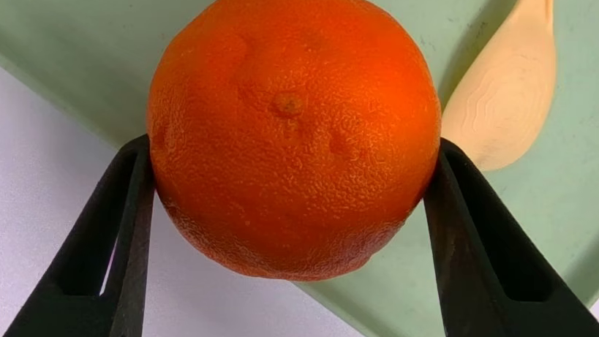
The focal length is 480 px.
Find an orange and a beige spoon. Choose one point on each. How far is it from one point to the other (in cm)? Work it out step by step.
Orange: pixel (295, 108), depth ≈ 9.1 cm
Beige spoon: pixel (500, 99), depth ≈ 16.6 cm
Offset in the image plane ≈ 8.1 cm
Depth offset = 16.6 - 9.1 = 7.5 cm
Total distance = √(offset in the image plane² + depth offset²) = √(8.1² + 7.5²) = 11.0 cm
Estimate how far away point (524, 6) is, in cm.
16.1
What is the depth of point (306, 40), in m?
0.095
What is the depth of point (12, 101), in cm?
15.3
